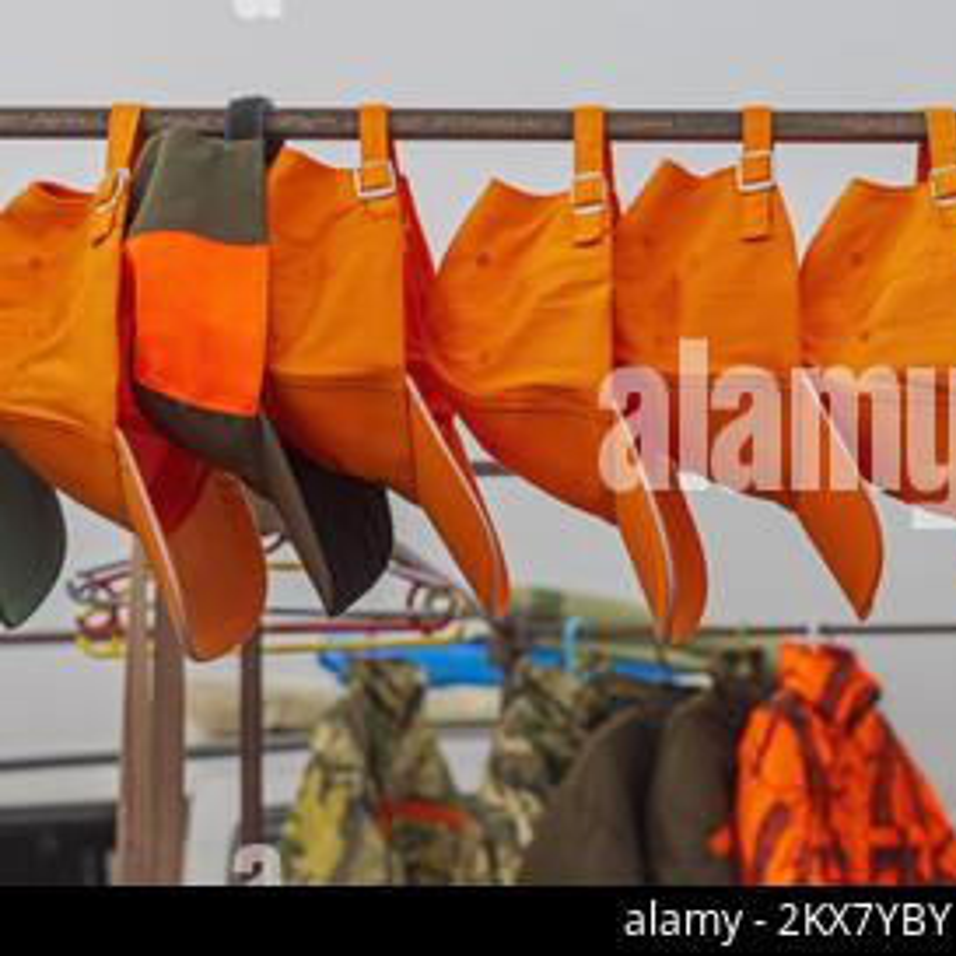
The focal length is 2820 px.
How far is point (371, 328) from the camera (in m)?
1.936
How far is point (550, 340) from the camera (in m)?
1.964
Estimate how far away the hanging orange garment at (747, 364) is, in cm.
197.2
